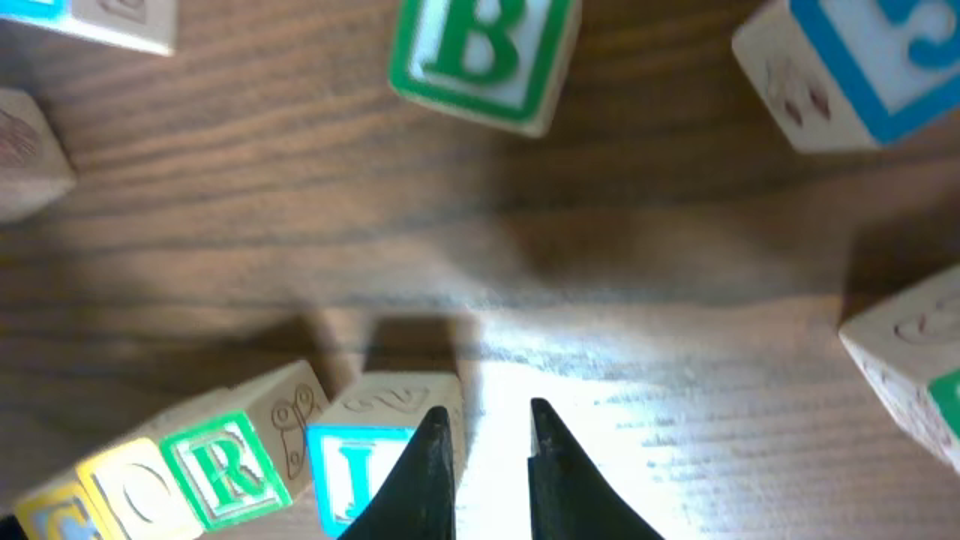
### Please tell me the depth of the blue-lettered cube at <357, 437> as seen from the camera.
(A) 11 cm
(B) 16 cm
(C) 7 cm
A

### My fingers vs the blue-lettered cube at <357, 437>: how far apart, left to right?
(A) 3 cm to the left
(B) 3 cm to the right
A

